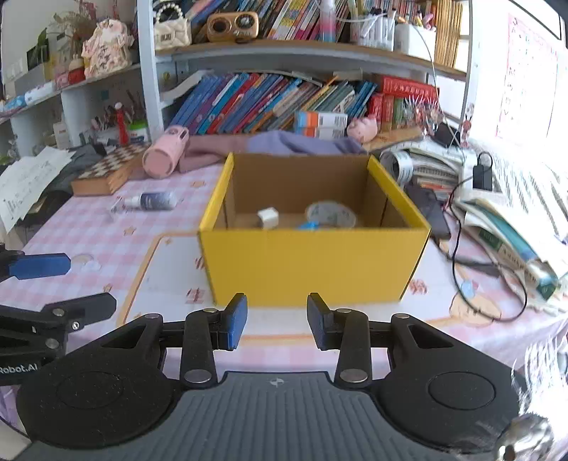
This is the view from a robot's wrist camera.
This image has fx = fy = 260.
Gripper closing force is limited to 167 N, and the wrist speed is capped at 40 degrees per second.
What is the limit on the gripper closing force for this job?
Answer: 167 N
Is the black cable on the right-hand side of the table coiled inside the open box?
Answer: No, the black cable lies outside the box, on and over the items at the right of the table.
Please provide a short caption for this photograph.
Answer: Robot gripper facing a cluttered desk
Depth-wise, which is further back, the tape roll at (331, 213) or the yellow cardboard box at (312, 262)? Return JSON.
Answer: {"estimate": "tape roll"}
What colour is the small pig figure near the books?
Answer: The pig figure is pink.
